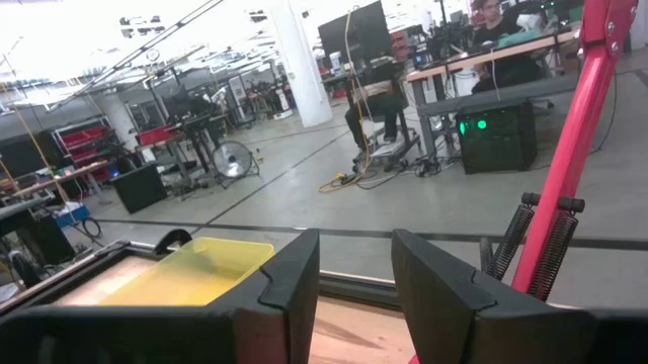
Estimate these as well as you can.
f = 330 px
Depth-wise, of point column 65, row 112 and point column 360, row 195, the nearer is point column 360, row 195.
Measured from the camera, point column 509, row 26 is 2.5 meters away.
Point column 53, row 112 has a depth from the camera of 4.6 meters.
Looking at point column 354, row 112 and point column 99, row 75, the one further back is point column 99, row 75.
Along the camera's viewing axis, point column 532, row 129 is 2.4 meters out.
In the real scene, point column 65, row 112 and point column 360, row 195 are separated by 4.6 meters, point to point.
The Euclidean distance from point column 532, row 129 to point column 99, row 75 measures 5.5 meters.
